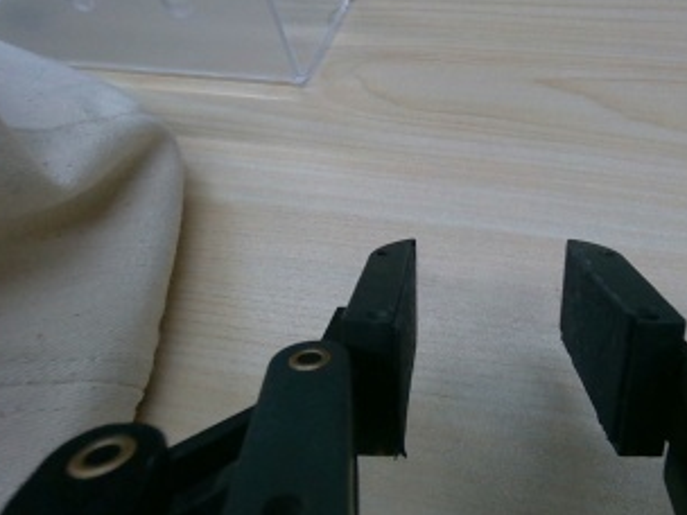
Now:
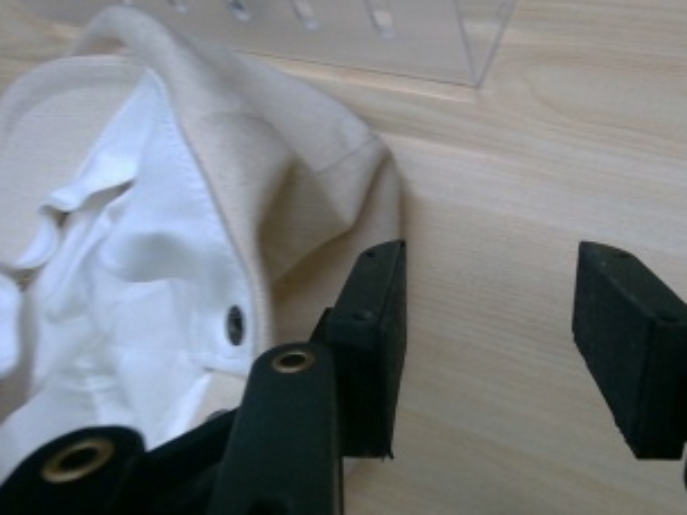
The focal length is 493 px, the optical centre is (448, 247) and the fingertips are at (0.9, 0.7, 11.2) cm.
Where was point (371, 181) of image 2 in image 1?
[132, 161]
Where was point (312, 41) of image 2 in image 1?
[97, 44]
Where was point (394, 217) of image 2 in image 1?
[171, 215]
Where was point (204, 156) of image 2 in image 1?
out of view
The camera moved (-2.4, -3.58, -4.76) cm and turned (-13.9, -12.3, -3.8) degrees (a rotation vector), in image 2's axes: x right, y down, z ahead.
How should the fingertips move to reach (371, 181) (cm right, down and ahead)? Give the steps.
In image 1: (132, 161)
Lens distortion: small
Corrected for the turn = (132, 161) rotated by (13.9, 12.3, 3.8) degrees = (258, 29)
Disparity in y = 29 − 181 = -152 px
Pixels from centre = 29 − 247 = -218 px
Depth = (focal length × move down − pixels from centre × move ahead) / disparity = (493 × (-3.58) − (-218) × (-4.76)) / (-152) = (-1764.94 − 1037.68) / (-152) = -2802.62 / (-152) = 18.4 cm
Right of the camera = (x − centre x) × depth / focal length = (371 − 448) × 18.4 / 493 = -2.9 cm
Down from the camera = (y − centre y) × depth / focal length = (181 − 247) × 18.4 / 493 = -2.5 cm
Offset = (right, down, depth) − fingertips = (-2.9, -2.5, 18.4) − (0.9, 0.7, 11.2) = (-3.8, -3.2, 7.2) cm
Would closing now pinch that exact spot? no
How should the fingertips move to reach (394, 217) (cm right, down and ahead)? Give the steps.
In image 1: (171, 215)
Lens distortion: small
Corrected for the turn = (171, 215) rotated by (13.9, 12.3, 3.8) degrees = (294, 84)
Disparity in y = 84 − 217 = -133 px
Pixels from centre = 84 − 247 = -163 px
Depth = (focal length × move down − pixels from centre × move ahead) / disparity = (493 × (-3.58) − (-163) × (-4.76)) / (-133) = (-1764.94 − 775.88) / (-133) = -2540.82 / (-133) = 19.1 cm
Right of the camera = (x − centre x) × depth / focal length = (394 − 448) × 19.1 / 493 = -2.1 cm
Down from the camera = (y − centre y) × depth / focal length = (217 − 247) × 19.1 / 493 = -1.2 cm
Offset = (right, down, depth) − fingertips = (-2.1, -1.2, 19.1) − (0.9, 0.7, 11.2) = (-3.0, -1.9, 7.9) cm
Would closing now pinch that exact spot? no
